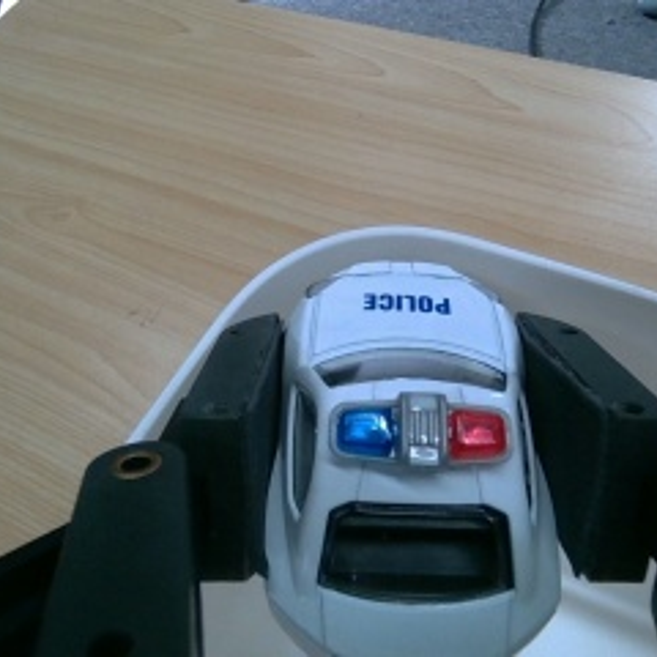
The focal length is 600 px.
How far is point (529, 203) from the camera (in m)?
0.303
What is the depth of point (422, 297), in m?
0.094
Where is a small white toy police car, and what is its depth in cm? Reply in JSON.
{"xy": [414, 537], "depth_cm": 7.5}
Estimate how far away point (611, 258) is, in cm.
28.3
